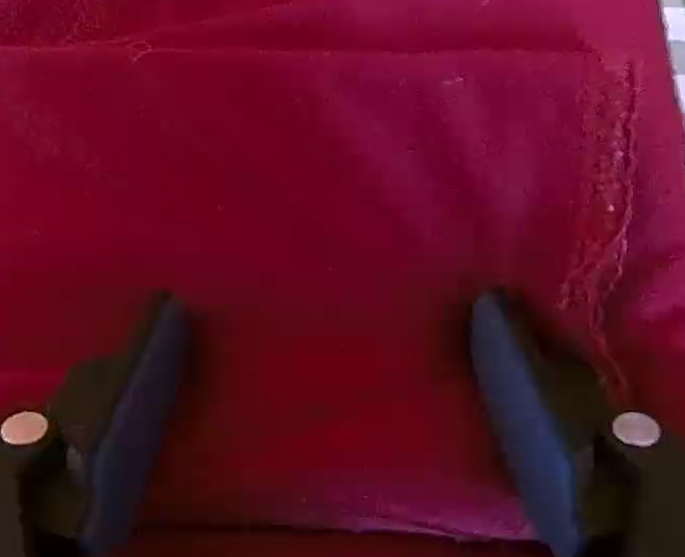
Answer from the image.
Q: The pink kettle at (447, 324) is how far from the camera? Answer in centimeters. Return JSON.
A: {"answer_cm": null}
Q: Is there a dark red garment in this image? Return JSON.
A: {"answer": true}
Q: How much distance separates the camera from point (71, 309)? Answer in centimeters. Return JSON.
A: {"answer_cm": 12.3}
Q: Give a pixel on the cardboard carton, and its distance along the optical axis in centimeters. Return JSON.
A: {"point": null, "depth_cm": null}
